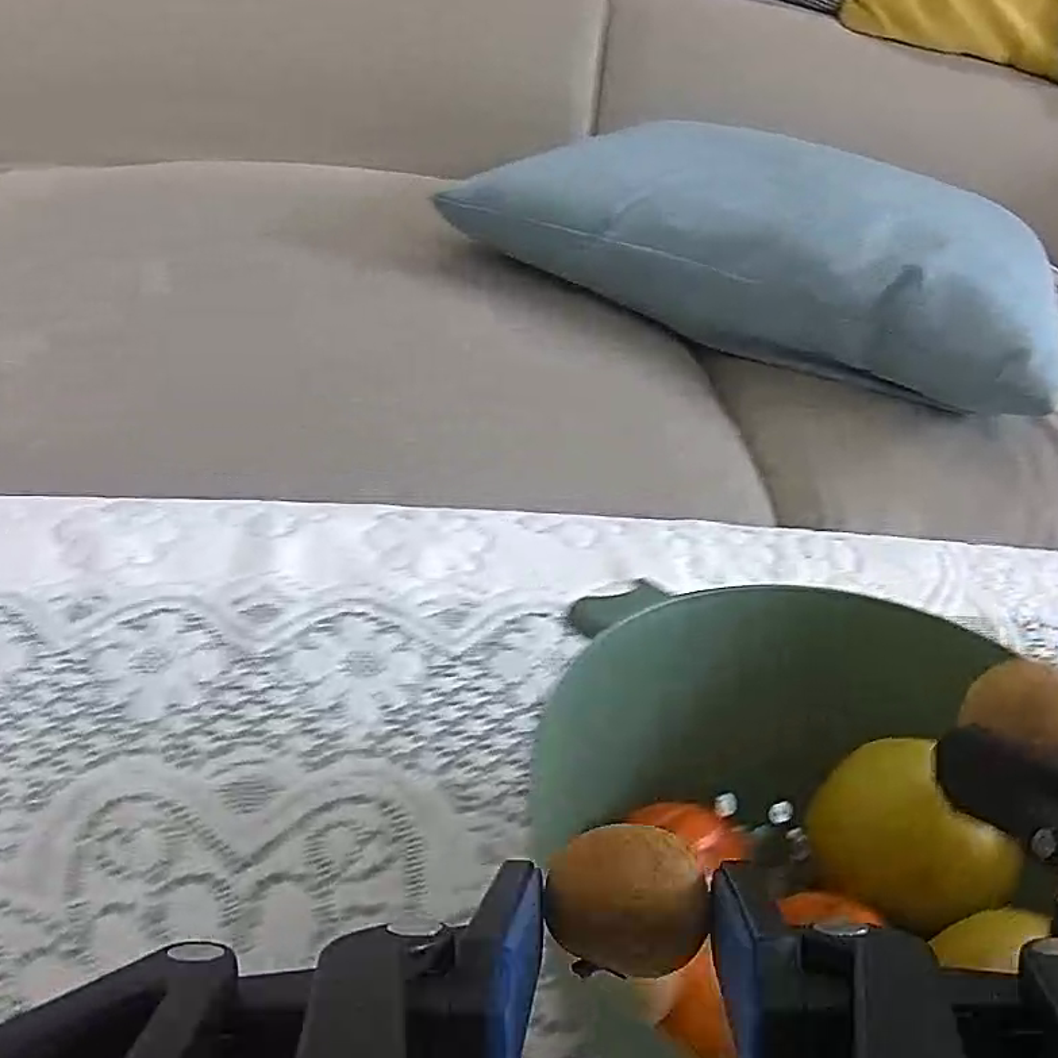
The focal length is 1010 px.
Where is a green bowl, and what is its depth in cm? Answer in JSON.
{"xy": [741, 692], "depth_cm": 31.9}
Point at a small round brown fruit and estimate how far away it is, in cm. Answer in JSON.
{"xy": [628, 888], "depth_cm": 14.6}
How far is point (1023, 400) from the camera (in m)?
0.62
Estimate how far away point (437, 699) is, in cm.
35.9
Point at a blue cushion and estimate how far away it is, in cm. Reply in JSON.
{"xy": [770, 247], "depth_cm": 63.0}
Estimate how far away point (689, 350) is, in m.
0.72
